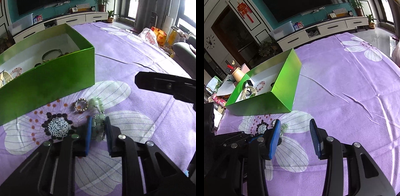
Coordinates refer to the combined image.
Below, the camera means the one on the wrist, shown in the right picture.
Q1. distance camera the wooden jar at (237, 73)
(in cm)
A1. Seen from the camera, the wooden jar at (237, 73) lies at a depth of 41.8 cm.

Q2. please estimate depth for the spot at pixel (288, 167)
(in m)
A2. From the lens, the spot at pixel (288, 167) is about 0.130 m away.

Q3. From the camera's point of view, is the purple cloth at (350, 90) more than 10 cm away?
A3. Yes.

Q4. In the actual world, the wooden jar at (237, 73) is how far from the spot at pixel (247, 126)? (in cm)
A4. Measured point to point, the wooden jar at (237, 73) and the spot at pixel (247, 126) are 34.6 cm apart.

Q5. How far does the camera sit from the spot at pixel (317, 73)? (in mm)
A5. The depth of the spot at pixel (317, 73) is 257 mm.

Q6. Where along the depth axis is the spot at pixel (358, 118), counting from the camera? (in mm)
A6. From where the picture was taken, the spot at pixel (358, 118) is about 136 mm away.

